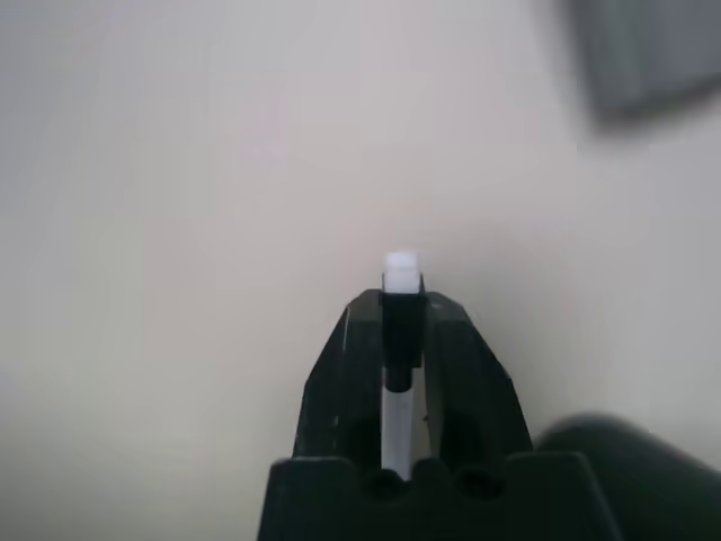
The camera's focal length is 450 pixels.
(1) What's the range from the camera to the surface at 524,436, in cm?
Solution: 7.7 cm
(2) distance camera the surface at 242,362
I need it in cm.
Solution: 17.6 cm
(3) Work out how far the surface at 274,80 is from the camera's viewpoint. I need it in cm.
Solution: 16.9 cm
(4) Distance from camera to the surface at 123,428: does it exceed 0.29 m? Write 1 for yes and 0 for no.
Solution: 0
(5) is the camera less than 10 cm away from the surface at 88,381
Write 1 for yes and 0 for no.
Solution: 0
